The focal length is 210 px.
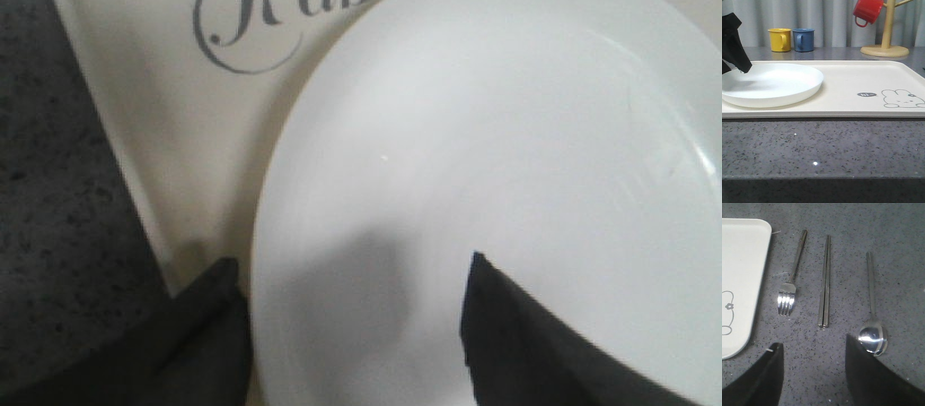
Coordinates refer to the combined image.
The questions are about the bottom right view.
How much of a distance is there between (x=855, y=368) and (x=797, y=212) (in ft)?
1.299

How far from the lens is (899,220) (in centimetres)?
41.5

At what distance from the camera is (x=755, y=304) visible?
0.285m

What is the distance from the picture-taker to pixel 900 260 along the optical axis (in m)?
0.357

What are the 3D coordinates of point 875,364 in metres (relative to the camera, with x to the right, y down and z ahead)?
(0.021, 0.024, 0.087)

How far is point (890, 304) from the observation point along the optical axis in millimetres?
308

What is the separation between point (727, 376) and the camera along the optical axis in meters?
0.245

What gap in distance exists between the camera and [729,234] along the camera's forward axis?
374 mm

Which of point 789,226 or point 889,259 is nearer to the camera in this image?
point 889,259

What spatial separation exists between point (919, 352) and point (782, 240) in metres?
0.282

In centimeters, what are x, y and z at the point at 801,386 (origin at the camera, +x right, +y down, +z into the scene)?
(-2.5, 9.5, 24.3)

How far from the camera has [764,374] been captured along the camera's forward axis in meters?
0.079

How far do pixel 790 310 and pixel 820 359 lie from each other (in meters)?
0.081

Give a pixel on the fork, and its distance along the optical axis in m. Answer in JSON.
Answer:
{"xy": [788, 287], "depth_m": 0.318}

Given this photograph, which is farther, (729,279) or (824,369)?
(729,279)

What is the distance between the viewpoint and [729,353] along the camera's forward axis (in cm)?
24.9

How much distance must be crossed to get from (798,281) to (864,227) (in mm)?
177

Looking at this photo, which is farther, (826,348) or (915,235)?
(915,235)
